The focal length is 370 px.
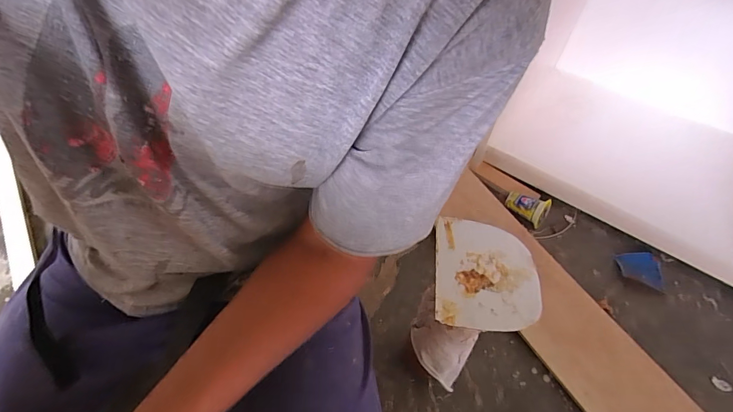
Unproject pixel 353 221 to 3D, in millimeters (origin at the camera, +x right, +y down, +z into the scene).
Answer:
(-9, 12, 282)

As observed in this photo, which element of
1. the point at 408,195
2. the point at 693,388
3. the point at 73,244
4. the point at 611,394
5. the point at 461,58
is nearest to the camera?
the point at 461,58

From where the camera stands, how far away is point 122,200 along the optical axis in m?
0.272

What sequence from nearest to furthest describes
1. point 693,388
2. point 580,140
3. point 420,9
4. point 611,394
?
point 420,9
point 611,394
point 693,388
point 580,140

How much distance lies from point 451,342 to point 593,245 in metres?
0.603

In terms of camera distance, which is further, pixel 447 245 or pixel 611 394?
pixel 611 394

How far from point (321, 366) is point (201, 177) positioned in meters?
0.198

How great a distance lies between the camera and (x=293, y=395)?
1.053 ft

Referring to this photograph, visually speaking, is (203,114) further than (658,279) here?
No

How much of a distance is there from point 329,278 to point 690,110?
1.453 metres

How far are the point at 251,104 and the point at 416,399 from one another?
596mm

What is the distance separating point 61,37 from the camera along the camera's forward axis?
19.3 cm

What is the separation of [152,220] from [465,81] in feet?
0.817

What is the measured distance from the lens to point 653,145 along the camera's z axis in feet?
4.157

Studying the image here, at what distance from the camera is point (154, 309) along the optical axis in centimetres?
38.9

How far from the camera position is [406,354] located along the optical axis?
67.0cm

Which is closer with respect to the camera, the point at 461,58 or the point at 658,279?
the point at 461,58

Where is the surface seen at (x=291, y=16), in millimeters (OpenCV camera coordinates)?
(-37, -93, 184)

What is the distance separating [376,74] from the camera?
0.669ft

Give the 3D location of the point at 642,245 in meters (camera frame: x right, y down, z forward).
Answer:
(0.664, 0.096, 0.895)

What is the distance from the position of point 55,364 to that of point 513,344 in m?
0.690

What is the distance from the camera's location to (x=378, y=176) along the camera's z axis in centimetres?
25.0

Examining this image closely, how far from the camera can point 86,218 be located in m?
0.259
